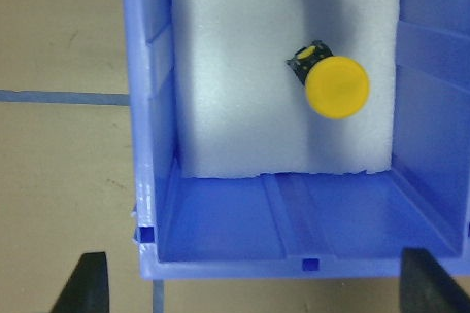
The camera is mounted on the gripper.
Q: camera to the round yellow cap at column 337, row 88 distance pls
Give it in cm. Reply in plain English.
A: Relative to the camera, the round yellow cap at column 337, row 88 sits at a depth of 28.3 centimeters.
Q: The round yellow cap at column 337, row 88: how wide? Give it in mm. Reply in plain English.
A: The round yellow cap at column 337, row 88 is approximately 37 millimeters in width.
